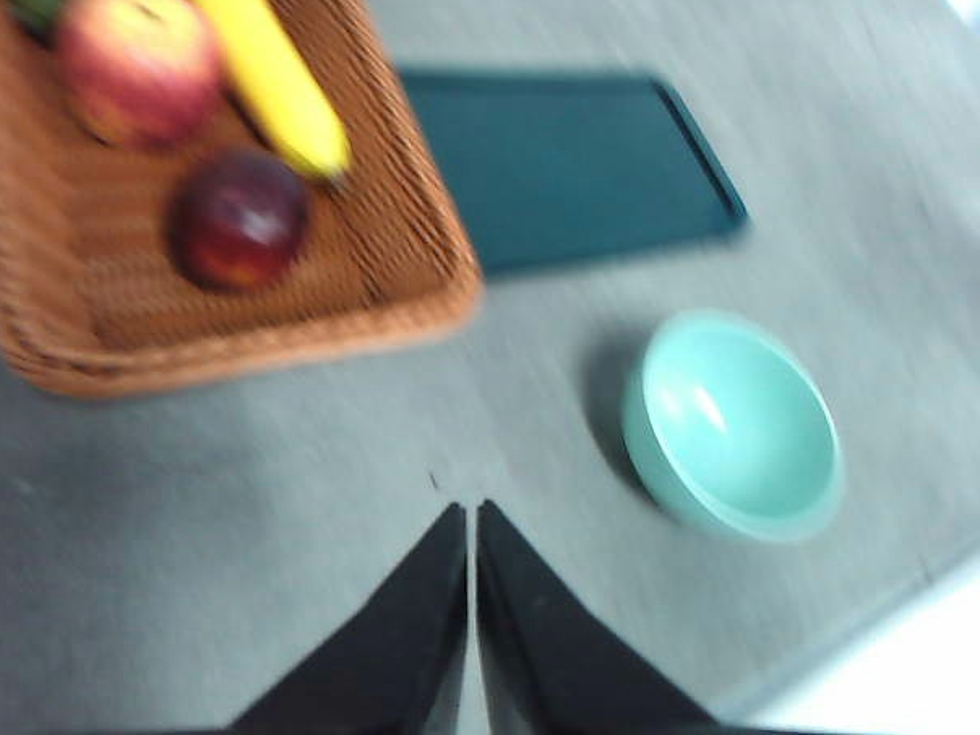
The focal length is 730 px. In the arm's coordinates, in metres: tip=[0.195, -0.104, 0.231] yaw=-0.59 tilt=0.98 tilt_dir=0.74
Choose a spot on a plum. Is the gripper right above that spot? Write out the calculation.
Plum: at (237, 221)
Where the gripper would land: (295, 702)
Error right in the picture ≈ -0.056 m
Error up in the picture ≈ 0.170 m
Picture right, in the arm's axes = (cos(yaw), sin(yaw)) = (cos(-0.59), sin(-0.59)) = (0.831, -0.556)
Picture up, in the arm's axes = (-sin(yaw), cos(yaw)) = (0.556, 0.831)
Move = error right * picture right + error up * picture up = -0.056 * (0.831, -0.556) + 0.170 * (0.556, 0.831) = (0.048, 0.172) m
New position = tip + move = (0.195, -0.104) + (0.048, 0.172) = (0.243, 0.068) m
Distance to move = sqrt(0.048^2 + 0.172^2) = 0.179 m
Lined up (within 0.02 m)? 0.179 >= 0.02, so no
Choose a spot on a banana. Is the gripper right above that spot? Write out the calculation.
Banana: at (262, 62)
Where the gripper would land: (295, 702)
Error right in the picture ≈ -0.062 m
Error up in the picture ≈ 0.283 m
Picture right, in the arm's axes = (cos(yaw), sin(yaw)) = (cos(-0.59), sin(-0.59)) = (0.831, -0.556)
Picture up, in the arm's axes = (-sin(yaw), cos(yaw)) = (0.556, 0.831)
Move = error right * picture right + error up * picture up = -0.062 * (0.831, -0.556) + 0.283 * (0.556, 0.831) = (0.106, 0.270) m
New position = tip + move = (0.195, -0.104) + (0.106, 0.270) = (0.301, 0.166) m
Distance to move = sqrt(0.106^2 + 0.270^2) = 0.290 m
Lined up (within 0.02 m)? 0.290 >= 0.02, so no
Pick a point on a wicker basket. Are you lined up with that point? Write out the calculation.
Wicker basket: at (430, 232)
Where the gripper would land: (295, 702)
Error right in the picture ≈ 0.030 m
Error up in the picture ≈ 0.199 m
Picture right, in the arm's axes = (cos(yaw), sin(yaw)) = (cos(-0.59), sin(-0.59)) = (0.831, -0.556)
Picture up, in the arm's axes = (-sin(yaw), cos(yaw)) = (0.556, 0.831)
Move = error right * picture right + error up * picture up = 0.030 * (0.831, -0.556) + 0.199 * (0.556, 0.831) = (0.136, 0.149) m
New position = tip + move = (0.195, -0.104) + (0.136, 0.149) = (0.331, 0.045) m
Distance to move = sqrt(0.136^2 + 0.149^2) = 0.202 m
Lined up (within 0.02 m)? 0.202 >= 0.02, so no
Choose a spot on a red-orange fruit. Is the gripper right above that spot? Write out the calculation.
Red-orange fruit: at (138, 57)
Where the gripper would land: (295, 702)
Error right in the picture ≈ -0.109 m
Error up in the picture ≈ 0.237 m
Picture right, in the arm's axes = (cos(yaw), sin(yaw)) = (cos(-0.59), sin(-0.59)) = (0.831, -0.556)
Picture up, in the arm's axes = (-sin(yaw), cos(yaw)) = (0.556, 0.831)
Move = error right * picture right + error up * picture up = -0.109 * (0.831, -0.556) + 0.237 * (0.556, 0.831) = (0.041, 0.258) m
New position = tip + move = (0.195, -0.104) + (0.041, 0.258) = (0.236, 0.154) m
Distance to move = sqrt(0.041^2 + 0.258^2) = 0.261 m
Lined up (within 0.02 m)? 0.261 >= 0.02, so no
